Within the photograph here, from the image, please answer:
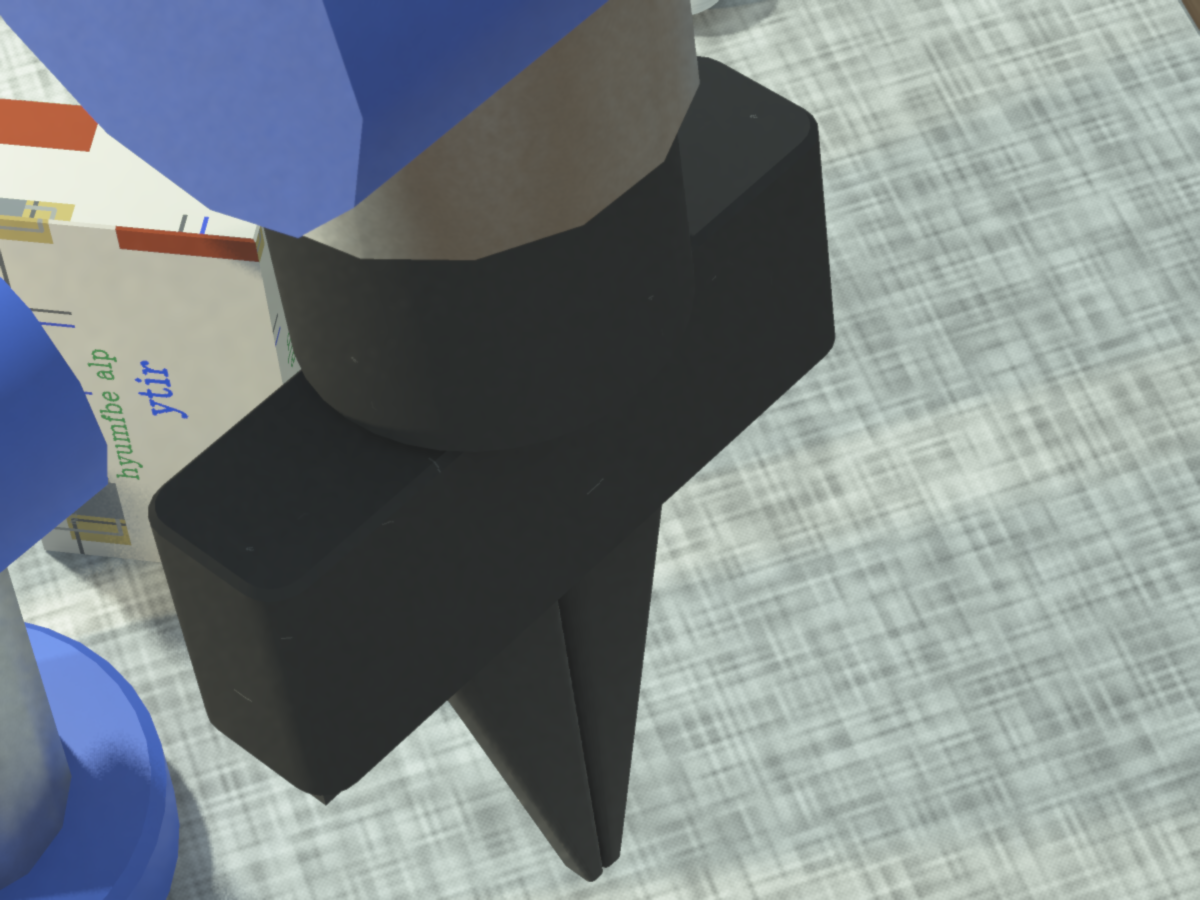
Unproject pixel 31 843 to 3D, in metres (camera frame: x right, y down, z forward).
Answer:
(-0.161, 0.112, 1.091)

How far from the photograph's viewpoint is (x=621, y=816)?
74.7 cm

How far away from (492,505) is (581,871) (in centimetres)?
13.8

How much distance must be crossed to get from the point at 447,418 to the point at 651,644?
573 mm

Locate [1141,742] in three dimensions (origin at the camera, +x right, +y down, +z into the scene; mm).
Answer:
(161, 87, 1145)

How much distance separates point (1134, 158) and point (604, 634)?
61.5cm

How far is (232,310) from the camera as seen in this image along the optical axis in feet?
3.56

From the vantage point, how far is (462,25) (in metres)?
0.51

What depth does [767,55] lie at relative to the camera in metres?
1.31

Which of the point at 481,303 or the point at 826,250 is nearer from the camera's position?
the point at 481,303

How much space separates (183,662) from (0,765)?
0.13m

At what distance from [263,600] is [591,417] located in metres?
0.06

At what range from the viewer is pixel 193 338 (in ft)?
3.61

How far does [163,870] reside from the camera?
1117mm

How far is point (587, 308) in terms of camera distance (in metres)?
0.59

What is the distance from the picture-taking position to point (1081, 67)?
1.30m

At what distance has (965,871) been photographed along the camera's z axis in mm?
1122

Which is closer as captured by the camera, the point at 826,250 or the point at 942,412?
the point at 826,250

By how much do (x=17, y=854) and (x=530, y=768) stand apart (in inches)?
16.22

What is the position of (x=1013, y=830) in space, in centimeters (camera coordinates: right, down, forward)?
(12.1, 11.2, 112.9)

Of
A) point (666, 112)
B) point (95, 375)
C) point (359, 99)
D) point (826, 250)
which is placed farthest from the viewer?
point (95, 375)

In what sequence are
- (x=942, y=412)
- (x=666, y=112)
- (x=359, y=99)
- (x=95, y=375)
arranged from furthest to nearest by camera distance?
1. (x=942, y=412)
2. (x=95, y=375)
3. (x=666, y=112)
4. (x=359, y=99)
